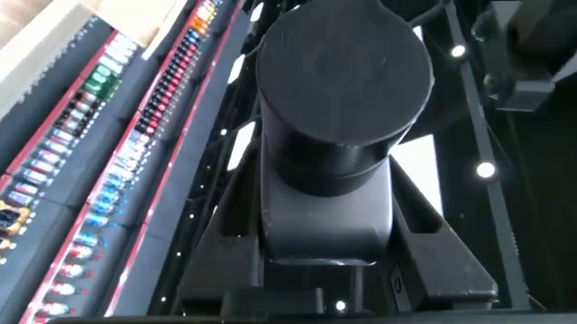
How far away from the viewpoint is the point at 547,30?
0.193m
